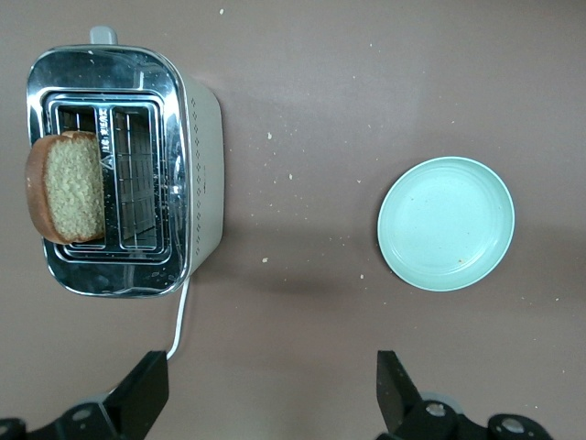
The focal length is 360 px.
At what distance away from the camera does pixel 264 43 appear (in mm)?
484

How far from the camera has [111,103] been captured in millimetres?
327

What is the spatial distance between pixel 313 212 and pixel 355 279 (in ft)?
0.404

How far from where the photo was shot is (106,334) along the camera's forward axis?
0.570 m

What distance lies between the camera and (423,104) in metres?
0.498

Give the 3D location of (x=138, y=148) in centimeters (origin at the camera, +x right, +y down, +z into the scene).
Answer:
(-16.2, -7.7, 36.3)

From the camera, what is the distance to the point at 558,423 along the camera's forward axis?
0.592 m

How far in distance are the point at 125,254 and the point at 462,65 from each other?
1.613ft

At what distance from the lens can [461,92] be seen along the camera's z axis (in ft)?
1.621

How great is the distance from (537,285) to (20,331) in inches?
32.48

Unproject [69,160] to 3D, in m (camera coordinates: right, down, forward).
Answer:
(-0.208, -0.058, 0.322)

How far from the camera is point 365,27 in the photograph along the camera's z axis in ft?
1.573

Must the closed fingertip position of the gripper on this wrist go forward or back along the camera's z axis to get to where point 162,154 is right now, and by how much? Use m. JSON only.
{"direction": "forward", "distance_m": 0.172}

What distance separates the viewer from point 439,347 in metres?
0.568

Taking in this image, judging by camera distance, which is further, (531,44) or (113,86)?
(531,44)

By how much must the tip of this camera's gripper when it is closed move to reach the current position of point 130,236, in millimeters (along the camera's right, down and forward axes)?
(-160, -49, 200)

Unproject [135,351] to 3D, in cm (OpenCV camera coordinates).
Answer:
(-26.1, 20.8, 57.4)

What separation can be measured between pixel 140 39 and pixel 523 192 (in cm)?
58.9

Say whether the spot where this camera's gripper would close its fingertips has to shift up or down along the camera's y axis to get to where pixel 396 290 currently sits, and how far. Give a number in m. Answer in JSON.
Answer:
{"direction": "down", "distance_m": 0.040}

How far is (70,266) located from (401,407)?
356 mm

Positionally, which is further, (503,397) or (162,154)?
(503,397)

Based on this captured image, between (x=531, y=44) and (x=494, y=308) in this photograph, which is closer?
(x=531, y=44)

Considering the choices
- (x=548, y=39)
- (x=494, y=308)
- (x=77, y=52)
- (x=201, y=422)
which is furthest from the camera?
(x=201, y=422)

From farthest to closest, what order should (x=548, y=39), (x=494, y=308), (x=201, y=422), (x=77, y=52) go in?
(x=201, y=422) → (x=494, y=308) → (x=548, y=39) → (x=77, y=52)

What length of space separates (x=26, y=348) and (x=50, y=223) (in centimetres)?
40.7

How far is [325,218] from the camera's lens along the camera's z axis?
52.9cm

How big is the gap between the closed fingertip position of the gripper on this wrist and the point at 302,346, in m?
0.426
